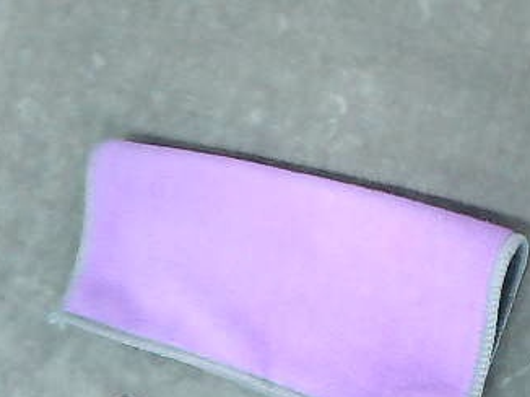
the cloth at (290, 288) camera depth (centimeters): 37.3
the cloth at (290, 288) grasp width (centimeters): 11.4
